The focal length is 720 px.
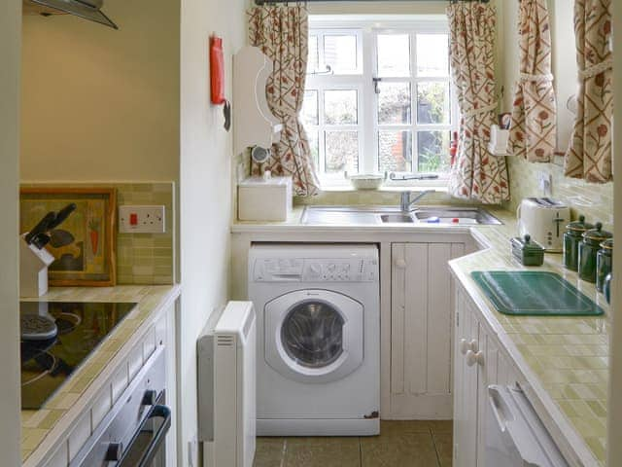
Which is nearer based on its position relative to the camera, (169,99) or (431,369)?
(169,99)

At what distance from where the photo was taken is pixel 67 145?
2324 millimetres

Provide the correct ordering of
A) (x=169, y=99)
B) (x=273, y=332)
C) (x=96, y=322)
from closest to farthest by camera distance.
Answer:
(x=96, y=322)
(x=169, y=99)
(x=273, y=332)

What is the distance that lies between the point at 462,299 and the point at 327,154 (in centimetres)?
201

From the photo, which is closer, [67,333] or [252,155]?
[67,333]

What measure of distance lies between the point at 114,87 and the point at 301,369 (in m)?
1.68

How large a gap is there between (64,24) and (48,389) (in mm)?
1319

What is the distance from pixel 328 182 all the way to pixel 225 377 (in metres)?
1.96

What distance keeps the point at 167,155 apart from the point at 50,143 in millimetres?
377

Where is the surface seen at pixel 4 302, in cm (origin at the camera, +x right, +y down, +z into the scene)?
(-33, 7, 78)

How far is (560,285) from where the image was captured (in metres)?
2.38

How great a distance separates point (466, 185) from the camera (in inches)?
158

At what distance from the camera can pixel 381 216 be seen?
3992 millimetres

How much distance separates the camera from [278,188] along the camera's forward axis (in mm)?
3678

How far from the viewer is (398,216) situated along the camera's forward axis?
13.1 feet

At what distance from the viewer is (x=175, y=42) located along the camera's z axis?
91.0 inches

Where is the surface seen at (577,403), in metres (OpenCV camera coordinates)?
(0.52, 0.33, 1.39)

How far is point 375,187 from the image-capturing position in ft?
13.8

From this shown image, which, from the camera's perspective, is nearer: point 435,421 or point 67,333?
point 67,333

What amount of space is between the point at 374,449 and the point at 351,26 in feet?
7.94

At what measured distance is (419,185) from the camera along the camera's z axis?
436 centimetres

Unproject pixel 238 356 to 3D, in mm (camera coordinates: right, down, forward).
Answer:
(-266, 452, 2639)

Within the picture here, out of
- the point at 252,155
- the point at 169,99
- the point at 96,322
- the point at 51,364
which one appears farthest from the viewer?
the point at 252,155
